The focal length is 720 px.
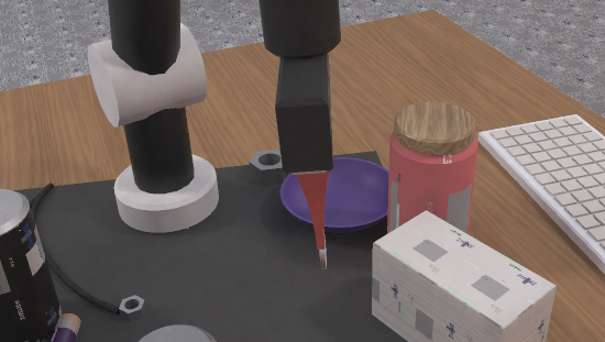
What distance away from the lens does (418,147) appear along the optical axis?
1.916 feet

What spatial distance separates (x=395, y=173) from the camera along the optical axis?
2.017ft

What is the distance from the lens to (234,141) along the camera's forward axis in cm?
85.8

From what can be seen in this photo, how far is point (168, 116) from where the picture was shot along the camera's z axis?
66.9 cm

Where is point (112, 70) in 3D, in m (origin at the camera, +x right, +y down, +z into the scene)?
(-0.163, -0.086, 0.620)

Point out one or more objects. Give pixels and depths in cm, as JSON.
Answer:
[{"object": "bowl", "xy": [344, 196], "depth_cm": 74.7}, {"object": "nut", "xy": [131, 312], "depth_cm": 61.1}]

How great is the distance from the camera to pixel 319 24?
356 mm

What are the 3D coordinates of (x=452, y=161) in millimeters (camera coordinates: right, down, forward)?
(123, -8, 585)

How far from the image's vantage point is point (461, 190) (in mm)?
606

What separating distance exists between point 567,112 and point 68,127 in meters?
0.620

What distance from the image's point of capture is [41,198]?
0.766 m

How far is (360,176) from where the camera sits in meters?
0.759

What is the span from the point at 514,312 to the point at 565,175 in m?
0.291
